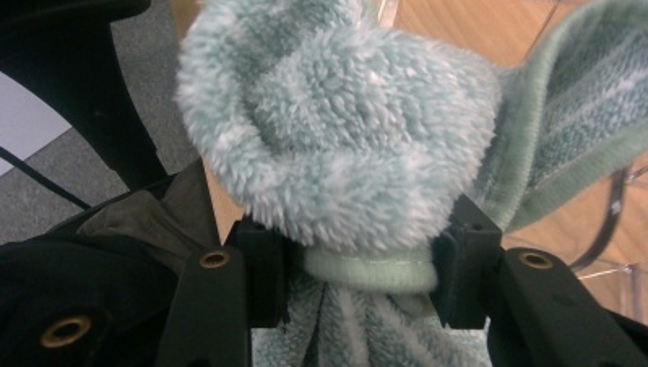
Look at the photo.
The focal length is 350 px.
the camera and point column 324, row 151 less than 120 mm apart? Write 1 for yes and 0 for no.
1
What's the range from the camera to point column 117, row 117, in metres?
0.373
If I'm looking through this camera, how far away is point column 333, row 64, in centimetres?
7.6
